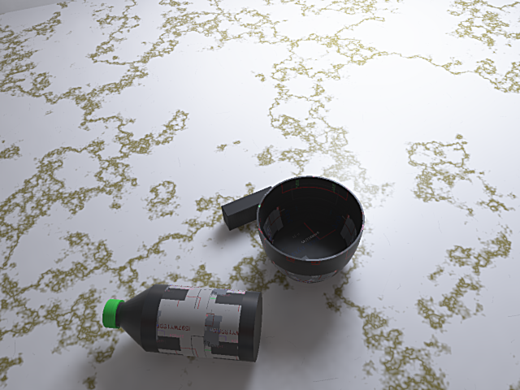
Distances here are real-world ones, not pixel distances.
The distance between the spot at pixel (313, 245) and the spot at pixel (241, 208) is 0.101 m.
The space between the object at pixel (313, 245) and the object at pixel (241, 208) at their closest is 0.020 m.
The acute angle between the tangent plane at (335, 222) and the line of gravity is 20°.
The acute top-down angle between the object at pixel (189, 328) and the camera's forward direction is 79°.
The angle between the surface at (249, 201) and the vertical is 89°.
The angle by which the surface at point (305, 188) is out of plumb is 5°.
